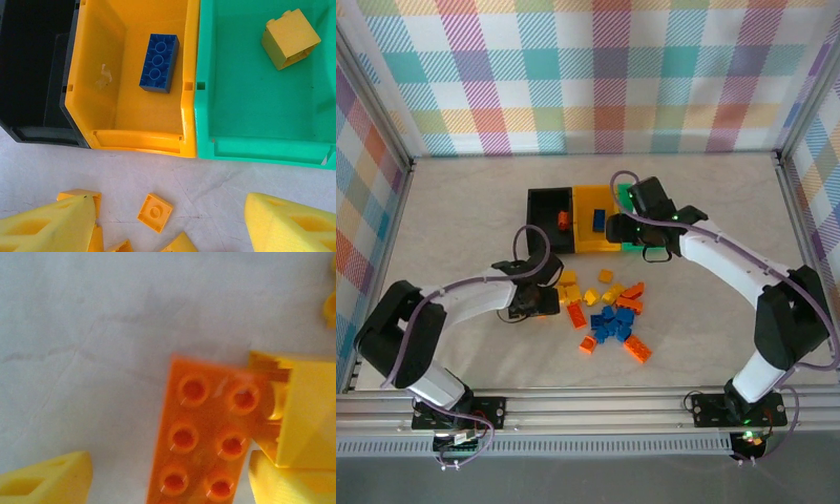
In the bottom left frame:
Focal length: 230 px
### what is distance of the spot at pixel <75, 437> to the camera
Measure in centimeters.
9.5 cm

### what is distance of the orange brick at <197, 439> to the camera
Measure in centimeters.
7.9 cm

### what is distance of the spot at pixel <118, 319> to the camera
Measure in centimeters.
8.5 cm

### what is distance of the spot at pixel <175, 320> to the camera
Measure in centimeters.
8.6 cm

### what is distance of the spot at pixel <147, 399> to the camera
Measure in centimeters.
9.2 cm

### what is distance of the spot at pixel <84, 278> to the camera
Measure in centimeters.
8.2 cm

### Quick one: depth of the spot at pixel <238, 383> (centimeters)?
7.4 cm

